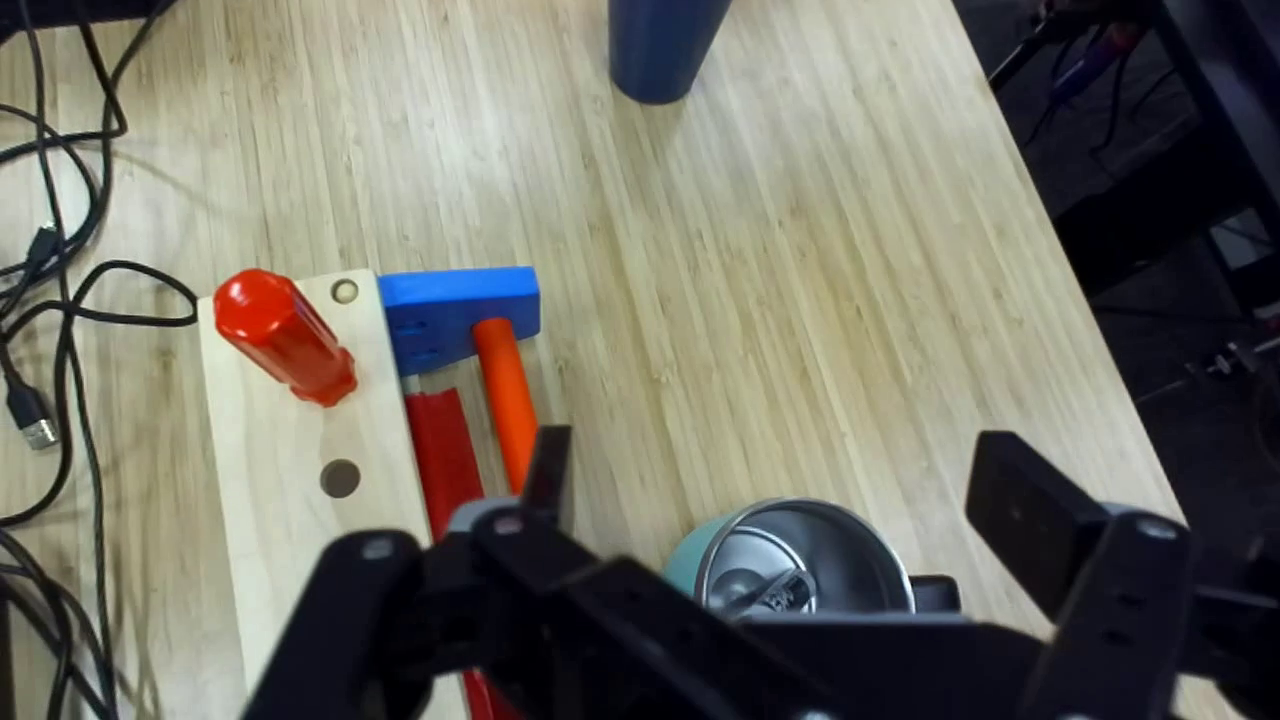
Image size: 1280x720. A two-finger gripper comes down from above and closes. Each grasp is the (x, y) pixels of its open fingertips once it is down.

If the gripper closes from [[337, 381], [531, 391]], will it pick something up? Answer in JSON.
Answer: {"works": false, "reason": "finger_hits_object"}

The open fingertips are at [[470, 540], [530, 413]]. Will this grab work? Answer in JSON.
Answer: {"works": false, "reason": "finger_hits_object"}

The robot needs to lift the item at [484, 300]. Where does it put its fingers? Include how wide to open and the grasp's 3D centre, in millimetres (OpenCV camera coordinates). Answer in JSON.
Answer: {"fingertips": [[205, 424], [309, 240]], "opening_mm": 68, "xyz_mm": [-123, -11, 237]}

